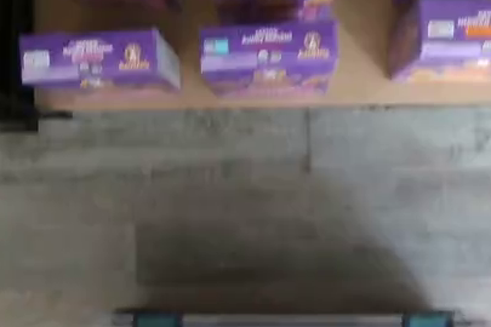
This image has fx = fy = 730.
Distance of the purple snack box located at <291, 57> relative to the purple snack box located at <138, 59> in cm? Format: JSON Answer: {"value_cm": 15.4}
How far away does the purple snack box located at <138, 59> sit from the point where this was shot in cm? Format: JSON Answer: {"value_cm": 73.8}
